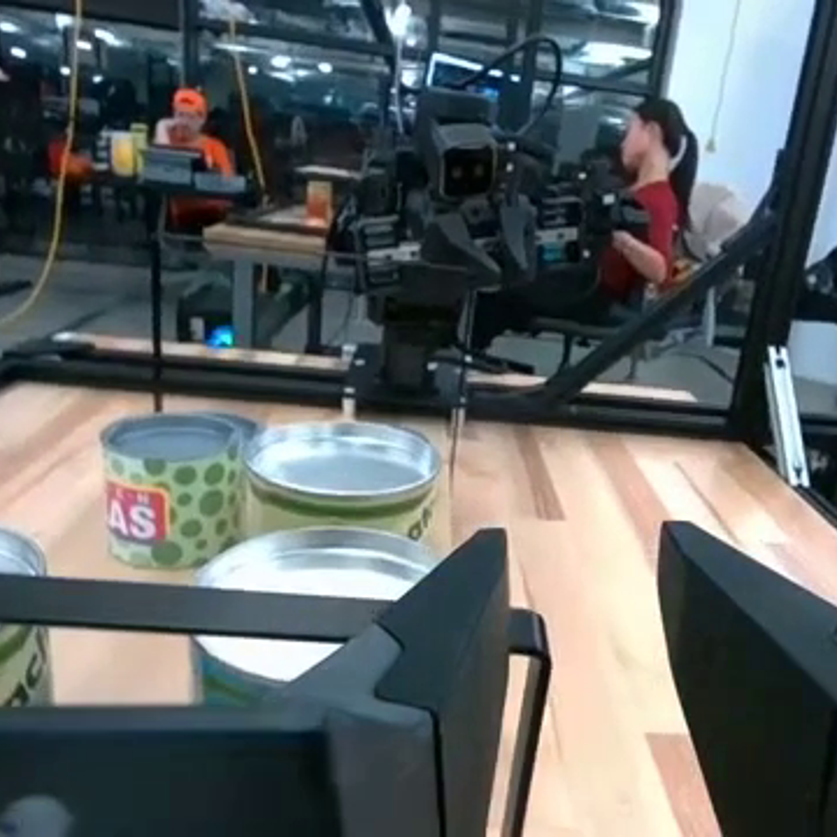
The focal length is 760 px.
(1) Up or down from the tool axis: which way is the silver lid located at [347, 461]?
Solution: For pointing at the silver lid located at [347, 461], the required vertical shift in the gripper frame is down.
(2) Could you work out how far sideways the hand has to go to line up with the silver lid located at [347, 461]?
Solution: About 0.069 m to the left, I think.
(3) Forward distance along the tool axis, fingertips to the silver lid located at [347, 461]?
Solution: The silver lid located at [347, 461] is 0.152 m ahead.
